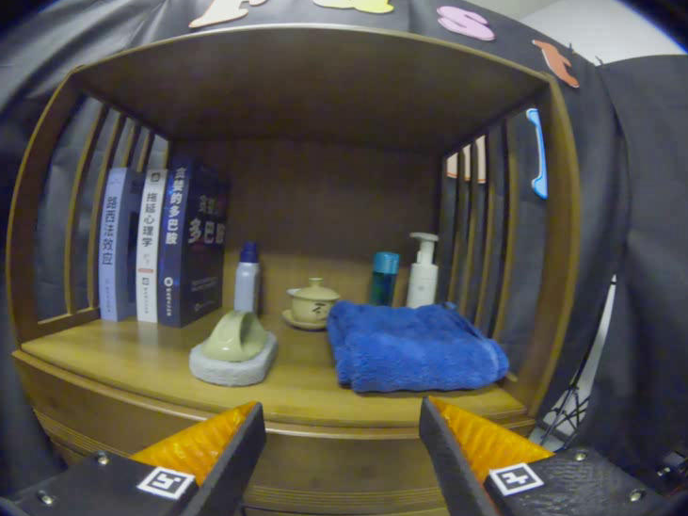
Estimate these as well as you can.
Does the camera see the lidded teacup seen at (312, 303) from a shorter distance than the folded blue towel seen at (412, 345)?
No.
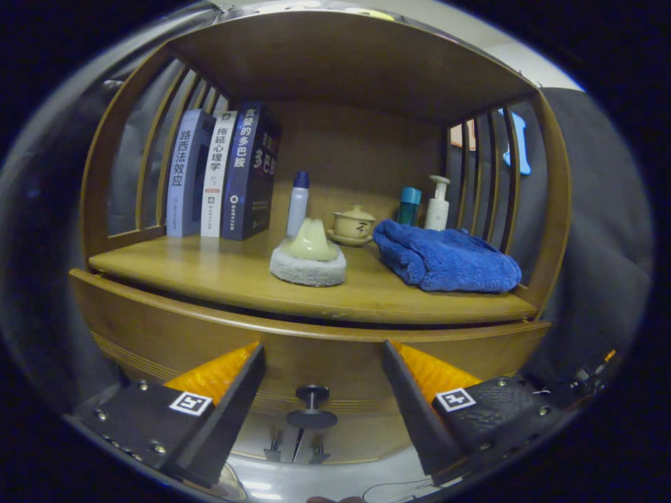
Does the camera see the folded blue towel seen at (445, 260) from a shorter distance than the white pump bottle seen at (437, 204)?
Yes.
